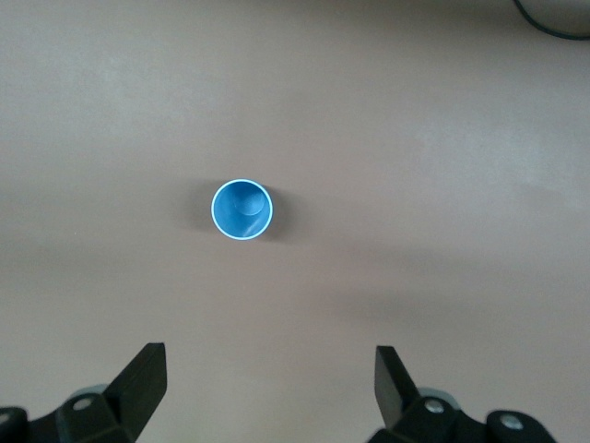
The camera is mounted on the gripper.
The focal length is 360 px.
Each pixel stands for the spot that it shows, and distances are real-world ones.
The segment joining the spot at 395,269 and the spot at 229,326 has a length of twelve inches.
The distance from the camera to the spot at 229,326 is twenty-four inches.
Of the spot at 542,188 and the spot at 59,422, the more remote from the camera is the spot at 542,188.
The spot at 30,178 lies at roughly twenty-one inches from the camera.
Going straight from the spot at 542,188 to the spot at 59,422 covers twenty-seven inches.
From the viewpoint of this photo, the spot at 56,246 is twenty-two inches away.
